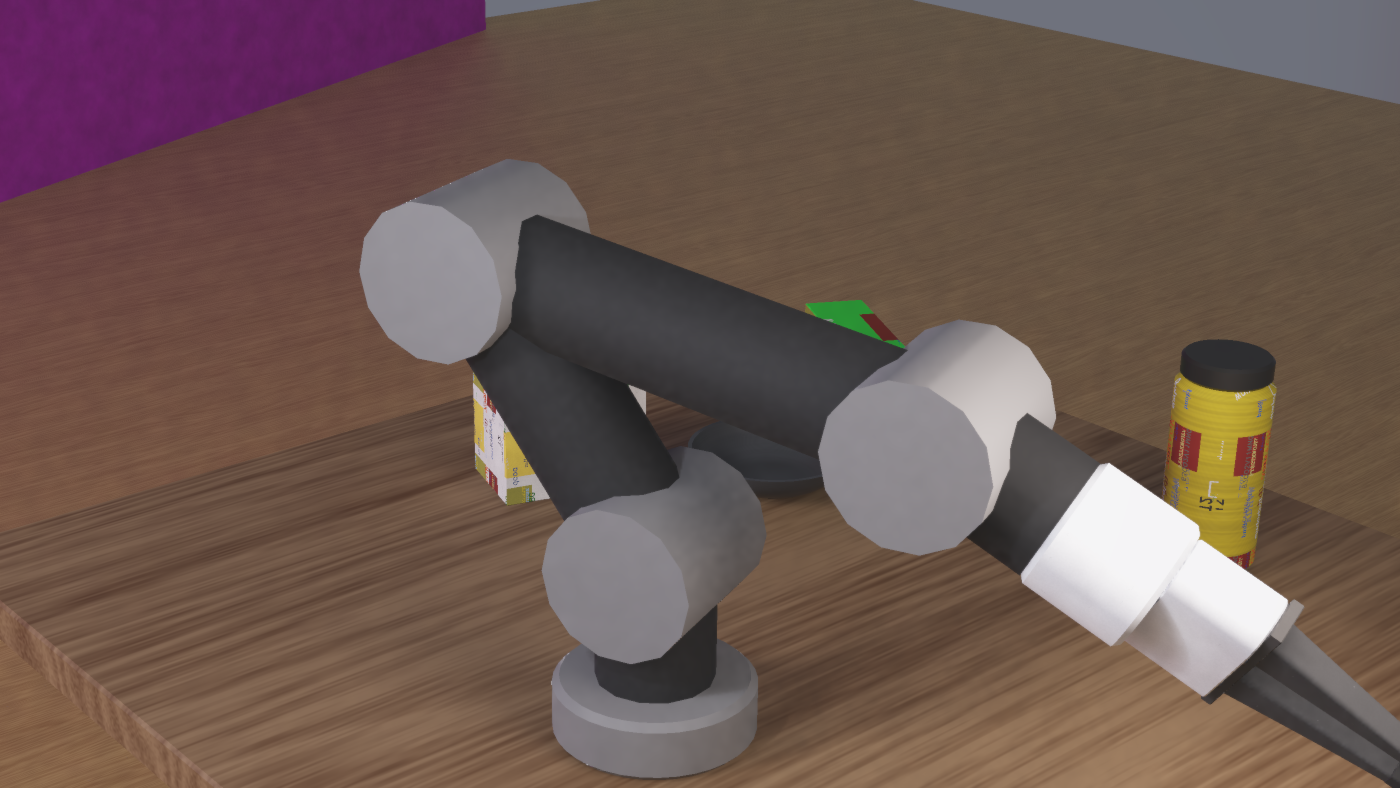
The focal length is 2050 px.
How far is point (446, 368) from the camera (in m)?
3.82
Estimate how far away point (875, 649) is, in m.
1.22
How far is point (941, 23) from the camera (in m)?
6.81
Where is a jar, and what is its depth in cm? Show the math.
Position in the image: (1221, 442)
Edges: (1167, 445), (1267, 458)
Size in the image = sqrt((1267 - 1167)^2 + (458 - 445)^2) = 101 px
Real size ≈ 6.2 cm
Depth = focal length * real size / size in the image = 2050 * 6.2 / 101 = 125.8 cm
